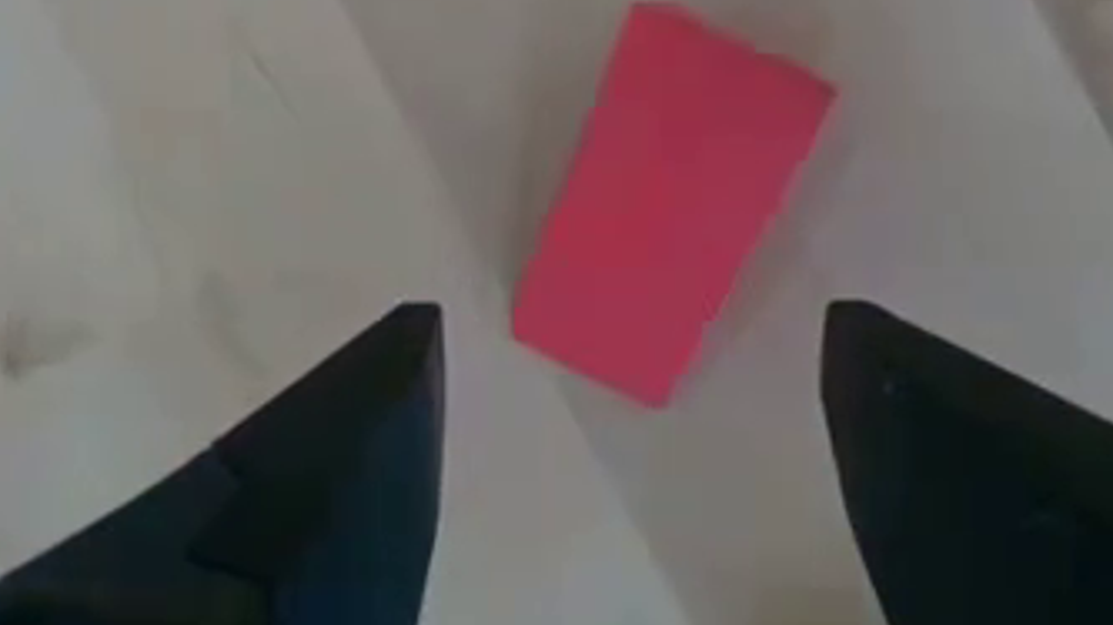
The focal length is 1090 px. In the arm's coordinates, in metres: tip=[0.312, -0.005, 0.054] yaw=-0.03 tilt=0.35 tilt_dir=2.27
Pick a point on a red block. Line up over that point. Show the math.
Red block: at (673, 198)
Going straight down, the gripper lands at: (699, 253)
Error right in the image ≈ -0.003 m
Error up in the image ≈ 0.009 m
Image right, in the arm's axes = (cos(yaw), sin(yaw)) = (cos(-0.03), sin(-0.03)) = (1.000, -0.030)
Image up, in the arm's axes = (-sin(yaw), cos(yaw)) = (0.030, 1.000)
Move = error right × image right + error up × image up = -0.003 × (1.000, -0.030) + 0.009 × (0.030, 1.000) = (-0.003, 0.009) m
Goal = tip + move = (0.312, -0.005) + (-0.003, 0.009) = (0.309, 0.004) m
Length of the move = √((-0.003)² + 0.009²) = 0.009 m
Lined up already (within 0.02 m)? 0.009 < 0.02, so yes
